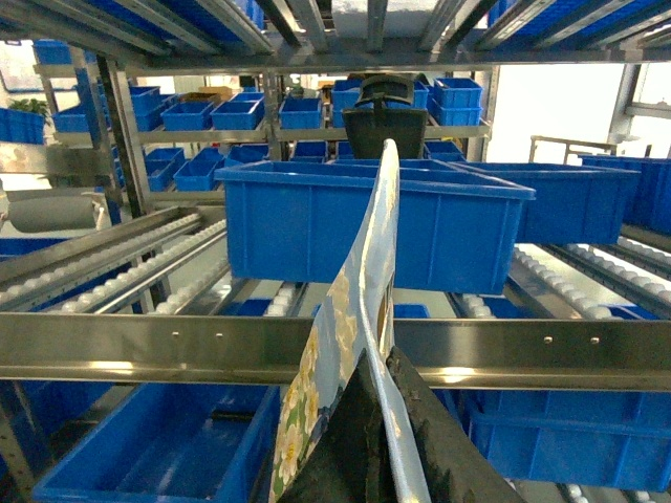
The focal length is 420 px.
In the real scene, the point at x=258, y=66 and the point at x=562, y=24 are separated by 80 centimetres, point to point.
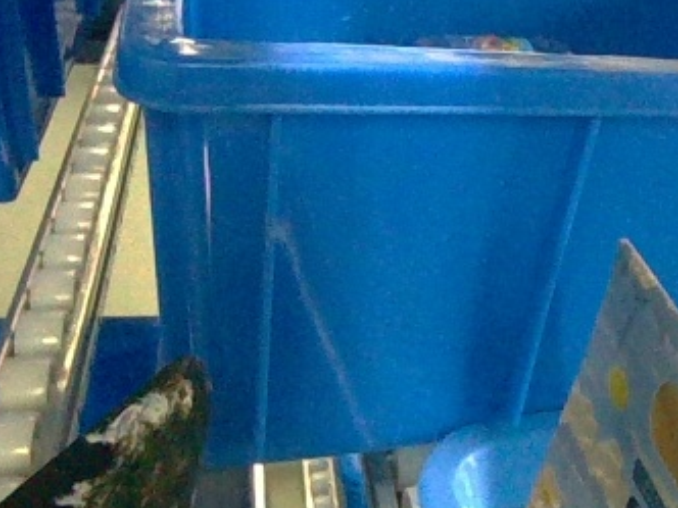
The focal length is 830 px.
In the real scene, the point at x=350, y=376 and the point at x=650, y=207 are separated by 12 centimetres, point to point.
